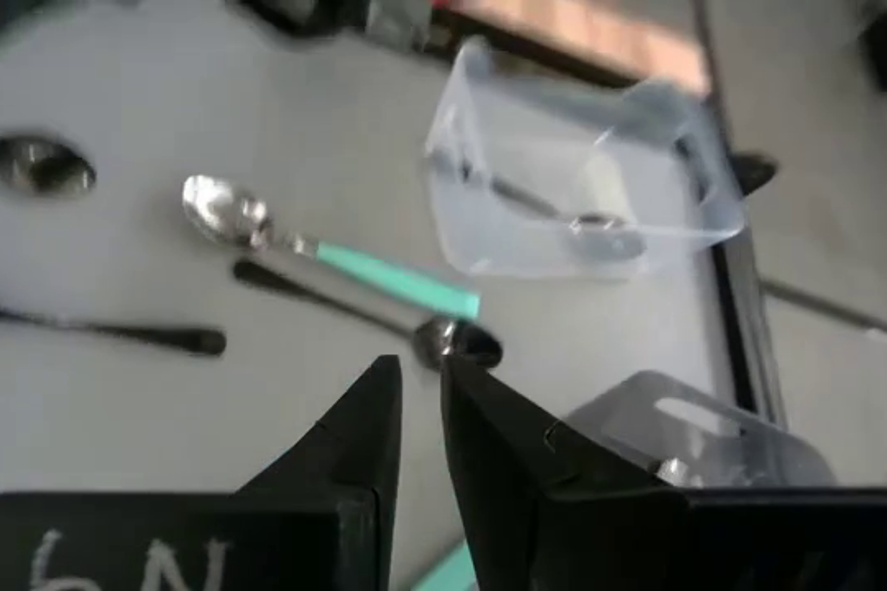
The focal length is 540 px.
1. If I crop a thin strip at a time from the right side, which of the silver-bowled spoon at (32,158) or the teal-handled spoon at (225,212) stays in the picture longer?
the silver-bowled spoon
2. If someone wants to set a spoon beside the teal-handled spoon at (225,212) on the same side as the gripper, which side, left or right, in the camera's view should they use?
right
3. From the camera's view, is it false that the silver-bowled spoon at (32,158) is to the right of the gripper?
yes
